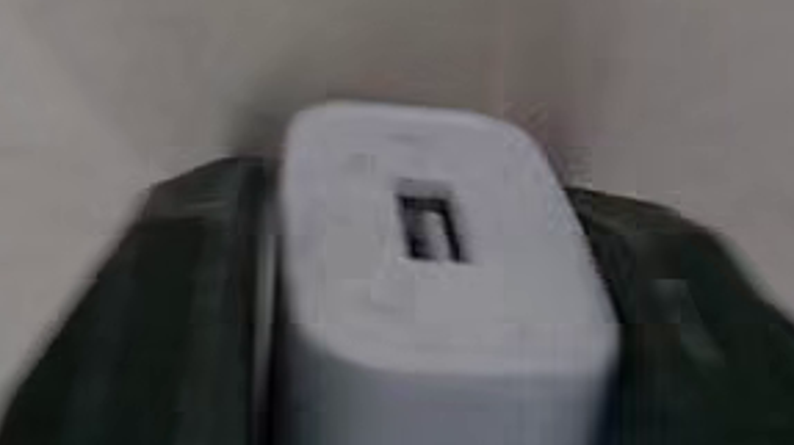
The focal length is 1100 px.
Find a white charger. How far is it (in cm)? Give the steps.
Pixel: (438, 297)
Edge pixels: (275, 412), (595, 420)
Span in the image = √((595 − 275)² + (420 − 412)²) = 320 px
Physical span ≈ 2.3 cm
Depth = focal length × physical span ÷ span in the image = 1100 × 2.3 ÷ 320 = 7.9 cm
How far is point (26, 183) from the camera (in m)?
0.10
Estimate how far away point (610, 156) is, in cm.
10.2
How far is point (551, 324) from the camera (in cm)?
7.6
